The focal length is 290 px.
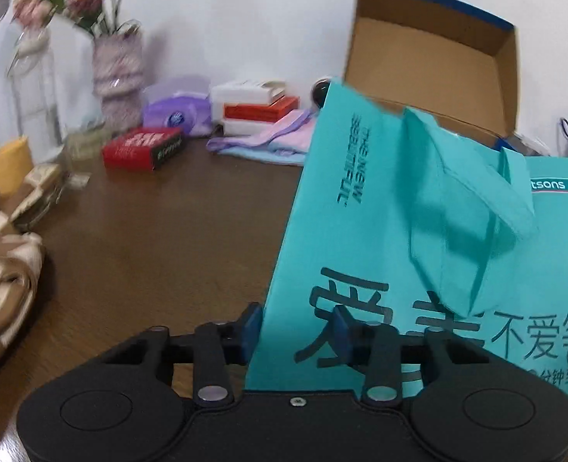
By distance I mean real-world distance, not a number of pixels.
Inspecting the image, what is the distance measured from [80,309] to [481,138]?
1.858 feet

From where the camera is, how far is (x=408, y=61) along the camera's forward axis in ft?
1.33

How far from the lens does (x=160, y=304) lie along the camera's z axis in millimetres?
189

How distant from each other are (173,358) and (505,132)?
53.3 cm

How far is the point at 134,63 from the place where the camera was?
50.0cm

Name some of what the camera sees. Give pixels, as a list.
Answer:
- teal non-woven shopping bag (407, 224)

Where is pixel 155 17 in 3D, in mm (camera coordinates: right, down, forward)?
(-332, -541, 526)

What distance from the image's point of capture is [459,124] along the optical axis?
383 millimetres

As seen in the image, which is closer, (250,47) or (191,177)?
(191,177)

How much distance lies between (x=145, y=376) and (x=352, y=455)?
0.174 feet

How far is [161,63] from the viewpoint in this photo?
0.59 metres

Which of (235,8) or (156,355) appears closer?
(156,355)

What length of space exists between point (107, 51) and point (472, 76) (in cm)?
73.6

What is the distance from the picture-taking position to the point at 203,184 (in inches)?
13.39

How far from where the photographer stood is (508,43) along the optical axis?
0.32 m

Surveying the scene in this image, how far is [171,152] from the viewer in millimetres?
413

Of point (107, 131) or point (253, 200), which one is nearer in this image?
point (253, 200)

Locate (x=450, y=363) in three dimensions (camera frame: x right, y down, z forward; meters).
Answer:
(0.045, 0.036, 0.064)
